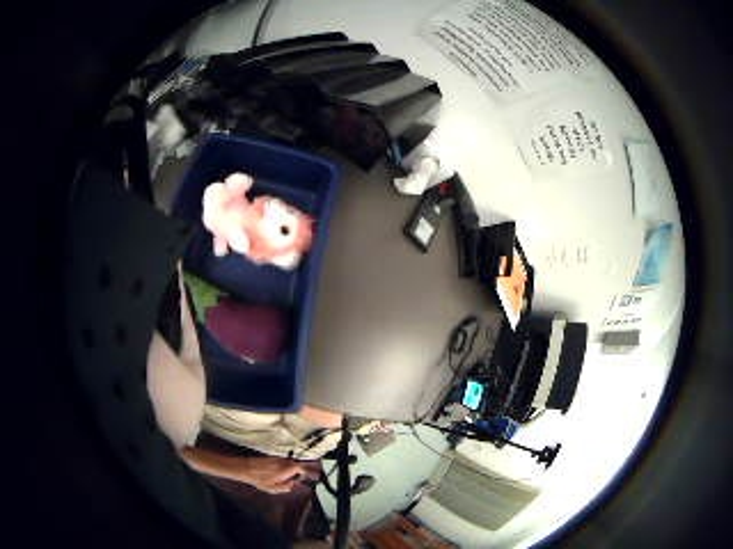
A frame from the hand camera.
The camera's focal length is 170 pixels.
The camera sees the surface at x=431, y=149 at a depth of 36 cm.
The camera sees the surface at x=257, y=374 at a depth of 24 cm.
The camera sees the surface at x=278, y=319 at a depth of 23 cm.
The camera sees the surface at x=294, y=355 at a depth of 22 cm.
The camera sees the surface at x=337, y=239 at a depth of 36 cm.
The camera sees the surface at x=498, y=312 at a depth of 66 cm.
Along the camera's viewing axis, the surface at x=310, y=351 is 30 cm out.
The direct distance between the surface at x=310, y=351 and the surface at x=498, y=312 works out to 79 cm.
